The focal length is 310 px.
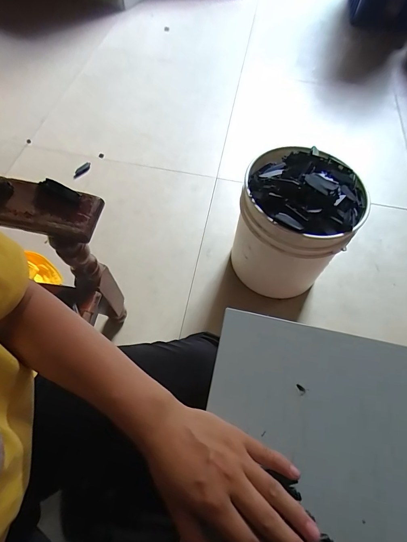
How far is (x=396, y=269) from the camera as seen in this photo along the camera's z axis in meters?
1.03

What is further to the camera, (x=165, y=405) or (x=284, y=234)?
(x=284, y=234)

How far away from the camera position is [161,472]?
0.26 meters

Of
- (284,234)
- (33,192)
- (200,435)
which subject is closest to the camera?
(200,435)

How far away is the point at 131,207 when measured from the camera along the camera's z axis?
1194mm

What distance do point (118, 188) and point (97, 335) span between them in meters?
1.02

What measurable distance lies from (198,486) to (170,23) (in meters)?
2.49

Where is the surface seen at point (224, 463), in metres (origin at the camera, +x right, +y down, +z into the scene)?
(0.017, 0.155, 0.251)

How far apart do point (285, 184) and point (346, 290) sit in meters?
0.48

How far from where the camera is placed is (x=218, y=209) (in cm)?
121.4

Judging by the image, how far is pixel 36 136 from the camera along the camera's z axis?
54.86 inches

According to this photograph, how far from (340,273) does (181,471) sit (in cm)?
90.4

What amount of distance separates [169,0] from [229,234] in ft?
6.09

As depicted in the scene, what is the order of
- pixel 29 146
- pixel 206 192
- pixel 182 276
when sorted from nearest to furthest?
pixel 182 276 < pixel 206 192 < pixel 29 146

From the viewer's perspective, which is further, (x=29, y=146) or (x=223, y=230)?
(x=29, y=146)

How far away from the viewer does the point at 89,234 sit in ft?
1.55

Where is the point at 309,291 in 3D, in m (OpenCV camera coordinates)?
(0.336, 0.066, 0.995)

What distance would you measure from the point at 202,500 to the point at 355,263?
3.148 feet

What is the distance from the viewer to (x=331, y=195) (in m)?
0.69

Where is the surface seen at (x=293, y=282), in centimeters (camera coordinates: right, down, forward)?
(27.8, 3.7, 96.7)

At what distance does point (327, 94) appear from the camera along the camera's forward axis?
1.77 m

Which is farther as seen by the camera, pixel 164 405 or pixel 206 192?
pixel 206 192

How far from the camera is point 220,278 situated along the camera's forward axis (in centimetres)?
101.4
